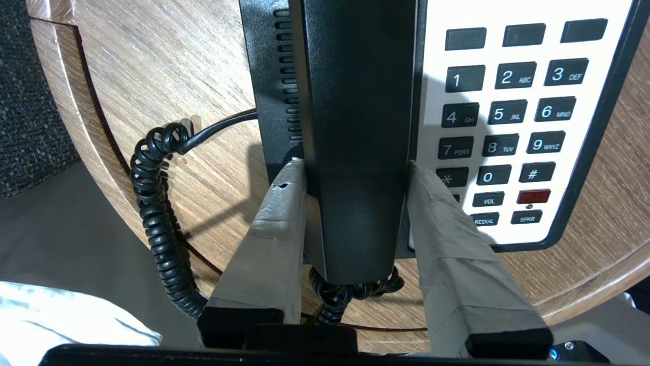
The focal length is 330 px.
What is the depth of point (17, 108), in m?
0.305
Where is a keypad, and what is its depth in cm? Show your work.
Location: (515, 74)
Opposite edges: (497, 76), (534, 74)
Apparent size = √((534 − 497)² + (76 − 74)²) = 37 px
Actual size ≈ 1.5 cm
Depth = focal length × actual size ÷ apparent size = 330 × 1.5 ÷ 37 = 13.4 cm
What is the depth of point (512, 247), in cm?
17.4
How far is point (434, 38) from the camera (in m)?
0.125
